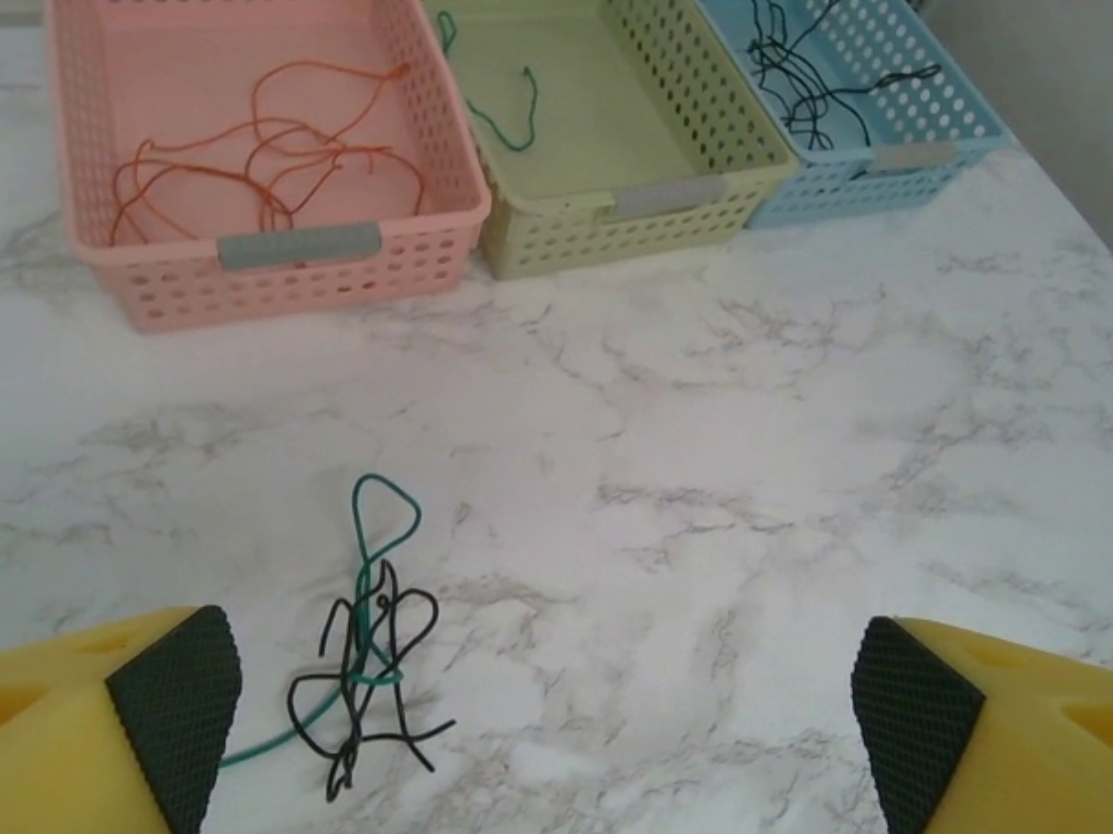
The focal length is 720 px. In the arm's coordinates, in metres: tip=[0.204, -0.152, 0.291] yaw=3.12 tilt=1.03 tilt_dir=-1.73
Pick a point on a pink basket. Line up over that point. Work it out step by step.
Pink basket: pixel (286, 266)
Spot straight below the gripper: (413, 771)
Gap right in the image ≈ -0.096 m
Gap up in the image ≈ 0.241 m
Image right, in the arm's axes = (cos(yaw), sin(yaw)) = (cos(3.12), sin(3.12)) = (-1.000, 0.022)
Image up, in the arm's axes = (-sin(yaw), cos(yaw)) = (-0.022, -1.000)
Move = gap right * image right + gap up * image up = -0.096 * (-1.000, 0.022) + 0.241 * (-0.022, -1.000) = (0.091, -0.243) m
Goal = tip + move = (0.204, -0.152) + (0.091, -0.243) = (0.295, -0.395) m
Distance to move = sqrt(0.091^2 + (-0.243)^2) = 0.259 m
Lined up before moving (within 0.02 m)? 0.259 >= 0.02, so no
